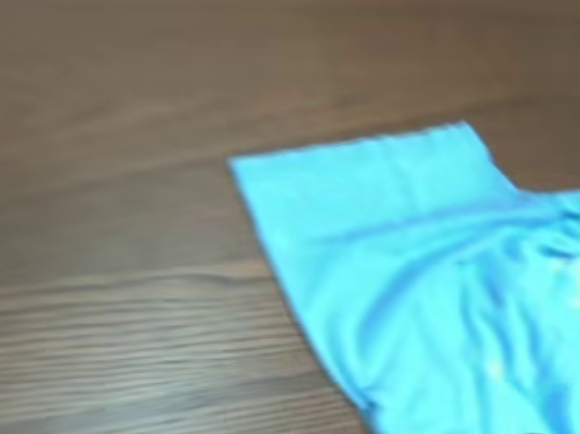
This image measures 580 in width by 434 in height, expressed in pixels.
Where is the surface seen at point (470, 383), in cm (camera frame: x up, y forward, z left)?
(-10.2, 37.4, -10.9)

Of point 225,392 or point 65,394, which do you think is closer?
point 65,394

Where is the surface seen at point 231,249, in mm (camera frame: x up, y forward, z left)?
(-20, 360, 37)

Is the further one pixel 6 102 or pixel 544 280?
pixel 544 280

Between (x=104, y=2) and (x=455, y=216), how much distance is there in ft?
0.947

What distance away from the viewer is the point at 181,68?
16.19 inches

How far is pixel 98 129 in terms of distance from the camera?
36.7 centimetres

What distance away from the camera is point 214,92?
41.2 centimetres

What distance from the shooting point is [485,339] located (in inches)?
15.49

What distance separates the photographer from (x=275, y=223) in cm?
37.9

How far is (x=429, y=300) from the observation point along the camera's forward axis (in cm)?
39.3

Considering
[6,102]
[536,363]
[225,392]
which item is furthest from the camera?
[536,363]

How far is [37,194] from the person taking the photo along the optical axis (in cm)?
33.3

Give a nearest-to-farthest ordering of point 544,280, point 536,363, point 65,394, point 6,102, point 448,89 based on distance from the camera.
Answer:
point 65,394, point 6,102, point 536,363, point 544,280, point 448,89

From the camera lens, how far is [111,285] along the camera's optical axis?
32.4cm

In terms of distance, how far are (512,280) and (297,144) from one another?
173mm

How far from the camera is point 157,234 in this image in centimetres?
34.8

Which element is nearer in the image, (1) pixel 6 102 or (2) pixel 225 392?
(2) pixel 225 392

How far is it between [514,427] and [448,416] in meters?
0.044

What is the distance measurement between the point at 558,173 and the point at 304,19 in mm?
230

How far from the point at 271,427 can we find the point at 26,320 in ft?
0.468

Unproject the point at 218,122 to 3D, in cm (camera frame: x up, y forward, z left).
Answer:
(6.3, 40.1, 4.9)

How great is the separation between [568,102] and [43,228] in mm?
437
